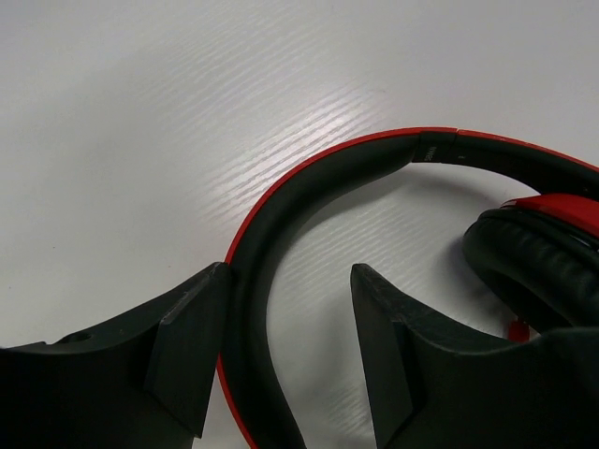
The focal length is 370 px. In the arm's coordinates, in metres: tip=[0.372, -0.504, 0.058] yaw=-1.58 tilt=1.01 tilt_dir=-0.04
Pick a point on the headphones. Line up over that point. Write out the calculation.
Headphones: pixel (531, 248)
Going straight down, the gripper lands at: (287, 270)
Error right in the image ~ 0.089 m
Error up in the image ~ 0.007 m
Image right, in the arm's axes = (cos(yaw), sin(yaw)) = (cos(-1.58), sin(-1.58)) = (-0.009, -1.000)
Image up, in the arm's axes = (-sin(yaw), cos(yaw)) = (1.000, -0.009)
Move = error right * image right + error up * image up = 0.089 * (-0.009, -1.000) + 0.007 * (1.000, -0.009) = (0.006, -0.089) m
Target = tip + move = (0.372, -0.504) + (0.006, -0.089) = (0.378, -0.593) m
Length of the move = sqrt(0.006**2 + (-0.089)**2) = 0.089 m
Lined up already (within 0.02 m)? 0.089 >= 0.02, so no
